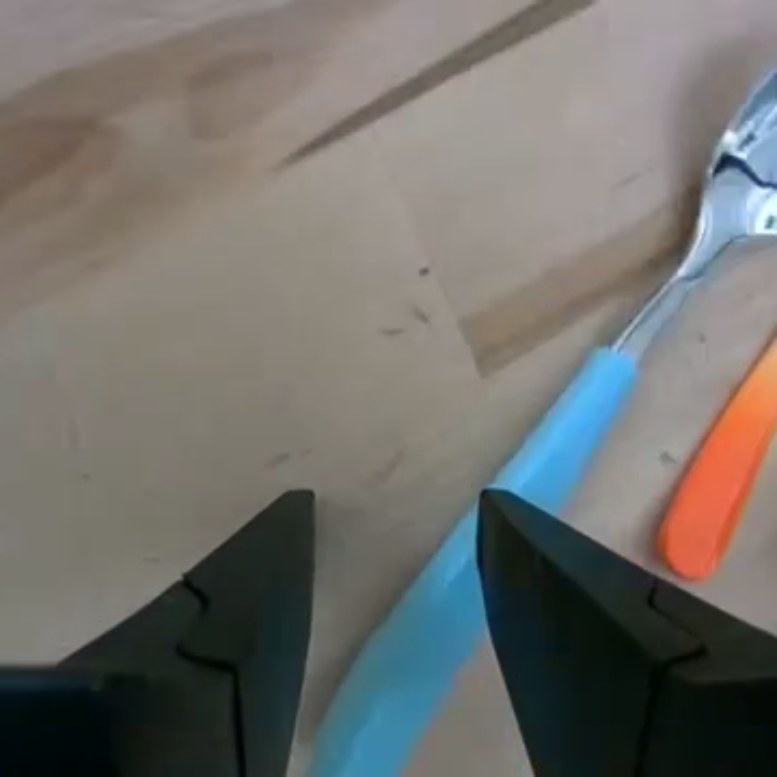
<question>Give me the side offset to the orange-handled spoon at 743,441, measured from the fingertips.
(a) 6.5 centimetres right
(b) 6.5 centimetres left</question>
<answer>a</answer>
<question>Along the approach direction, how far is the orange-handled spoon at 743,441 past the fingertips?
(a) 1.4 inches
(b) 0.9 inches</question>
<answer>b</answer>
